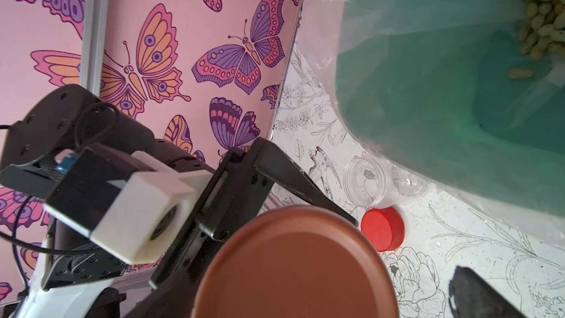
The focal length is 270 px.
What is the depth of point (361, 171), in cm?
51.6
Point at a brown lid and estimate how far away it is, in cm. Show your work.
Position in the image: (296, 311)
Edges: (198, 291), (394, 291)
Span in pixels = 394 − 198 = 196 px
Physical span ≈ 7.6 cm
Depth = focal length × physical span / span in pixels = 270 × 7.6 / 196 = 10.5 cm
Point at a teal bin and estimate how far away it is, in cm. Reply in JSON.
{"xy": [535, 145], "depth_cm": 31.5}
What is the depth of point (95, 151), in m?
0.115
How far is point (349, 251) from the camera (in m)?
0.111
